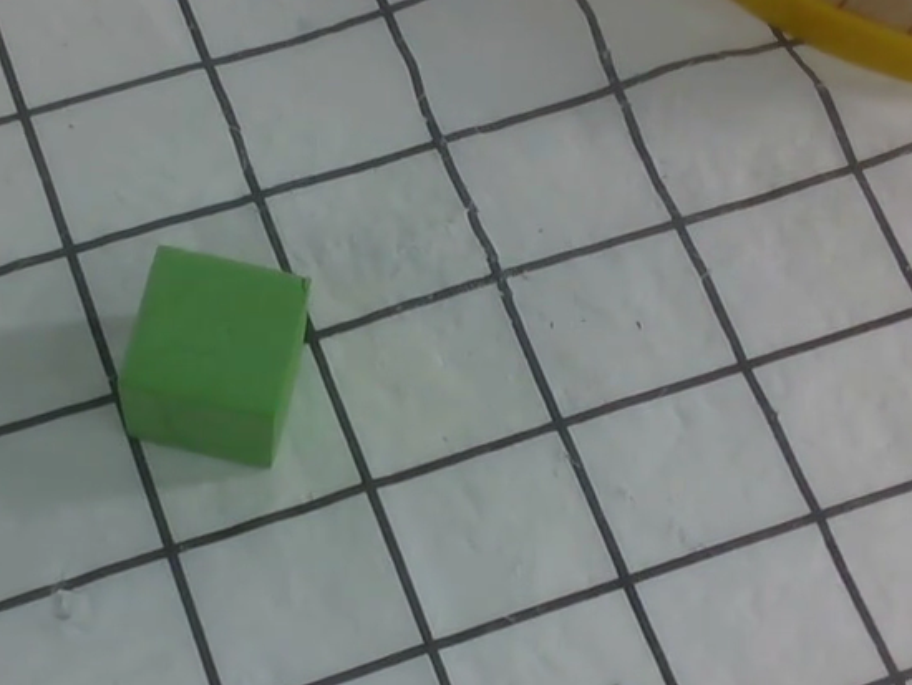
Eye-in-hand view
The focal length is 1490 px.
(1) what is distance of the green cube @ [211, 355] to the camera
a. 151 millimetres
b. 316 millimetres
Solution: b
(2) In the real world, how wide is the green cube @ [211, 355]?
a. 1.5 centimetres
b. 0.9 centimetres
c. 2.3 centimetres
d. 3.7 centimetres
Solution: d
